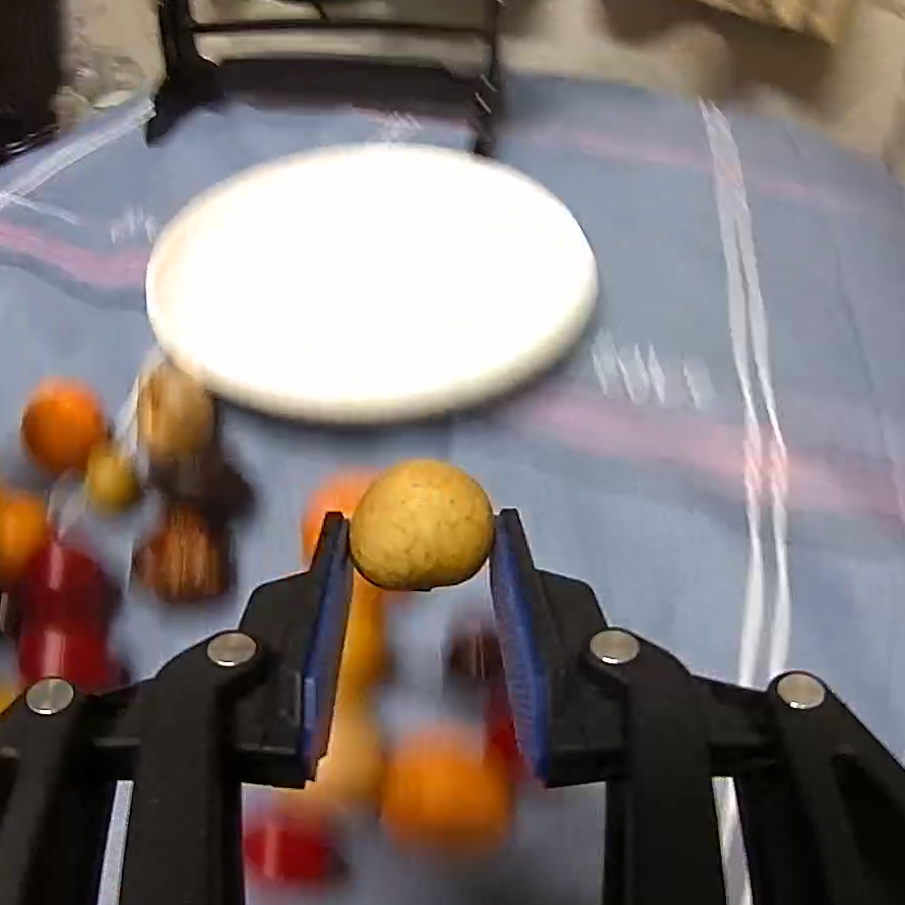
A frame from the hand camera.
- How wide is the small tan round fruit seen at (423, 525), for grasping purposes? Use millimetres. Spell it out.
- Twenty-six millimetres
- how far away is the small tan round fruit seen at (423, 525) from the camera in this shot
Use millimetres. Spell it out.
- One hundred eight millimetres
